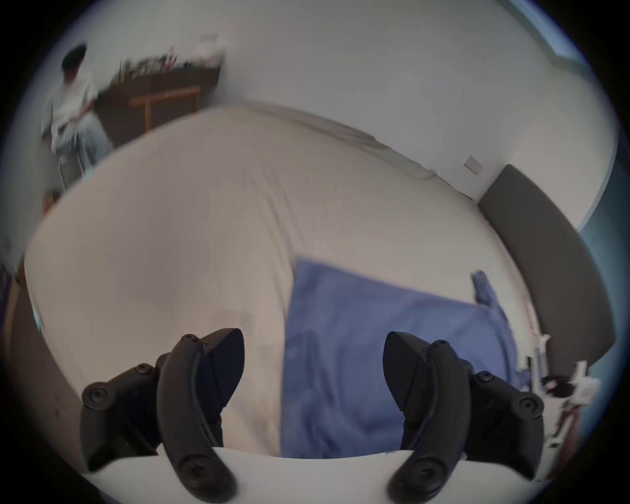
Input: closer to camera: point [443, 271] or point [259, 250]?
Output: point [259, 250]
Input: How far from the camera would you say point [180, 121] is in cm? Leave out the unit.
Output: 54.4
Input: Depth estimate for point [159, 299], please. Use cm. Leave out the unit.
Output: 17.6
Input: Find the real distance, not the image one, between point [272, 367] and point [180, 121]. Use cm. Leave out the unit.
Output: 97.0
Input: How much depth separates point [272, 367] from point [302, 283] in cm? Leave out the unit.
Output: 7.9
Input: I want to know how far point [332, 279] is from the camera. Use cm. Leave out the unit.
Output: 27.4
